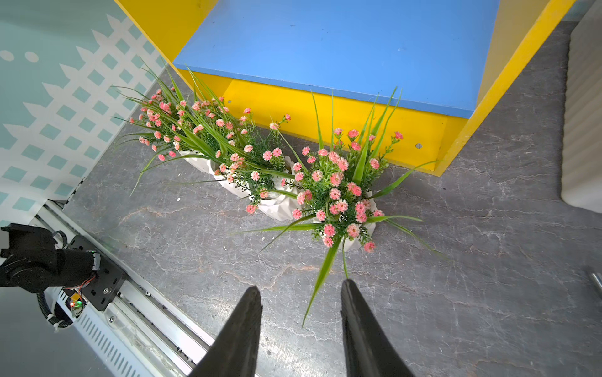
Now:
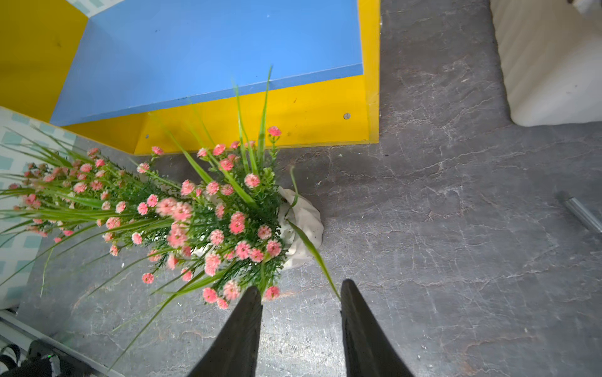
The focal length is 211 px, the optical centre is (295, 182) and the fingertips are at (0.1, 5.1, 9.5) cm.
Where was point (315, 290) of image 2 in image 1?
[354, 275]
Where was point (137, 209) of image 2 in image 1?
[263, 154]
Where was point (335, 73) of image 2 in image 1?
[445, 110]
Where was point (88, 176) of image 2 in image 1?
[218, 116]
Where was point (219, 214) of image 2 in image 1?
[334, 180]
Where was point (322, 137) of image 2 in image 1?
[391, 155]
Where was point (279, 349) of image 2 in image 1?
[310, 312]
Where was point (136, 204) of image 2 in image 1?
[260, 151]
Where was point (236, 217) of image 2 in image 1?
[352, 185]
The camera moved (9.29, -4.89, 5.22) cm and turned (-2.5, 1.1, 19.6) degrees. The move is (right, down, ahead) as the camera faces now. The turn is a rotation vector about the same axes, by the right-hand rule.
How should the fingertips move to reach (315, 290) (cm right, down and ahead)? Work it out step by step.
Match in image 1: (354, 275)
Lens distortion: small
Corrected for the turn = (354, 275) rotated by (2.5, -1.1, -19.6) degrees = (374, 240)
Shift in x = 374 - 315 = 59 px
Pixels from centre = 374 - 295 = 79 px
Depth = (focal length * move right - pixels from centre * move ahead) / shift = (211 * 9.29 - 79 * 5.22) / 59 = (1960.19 - 412.38) / 59 = 1547.81 / 59 = 26.2 cm
Right of the camera ≈ 2.5 cm
Down from the camera ≈ 12.6 cm
Offset = (right, down, depth) - fingertips = (2.5, 12.6, 26.2) - (0.1, 5.1, 9.5) = (2.4, 7.5, 16.7) cm
Is that point where the fingertips would close? no
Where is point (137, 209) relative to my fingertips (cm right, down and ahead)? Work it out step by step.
Match in image 1: (263, 154)
Lens distortion: small
Corrected for the turn = (263, 154) rotated by (2.5, -1.1, -19.6) degrees = (250, 158)
Shift in x = 250 - 137 = 113 px
Pixels from centre = 250 - 295 = -45 px
Depth = (focal length * move right - pixels from centre * move ahead) / shift = (211 * 9.29 - (-45) * 5.22) / 113 = (1960.19 - (-234.9)) / 113 = 2195.09 / 113 = 19.4 cm
Right of the camera ≈ -14.5 cm
Down from the camera ≈ 2.3 cm
Offset = (right, down, depth) - fingertips = (-14.5, 2.3, 19.4) - (0.1, 5.1, 9.5) = (-14.6, -2.8, 9.9) cm
Is that point where the fingertips would close? no
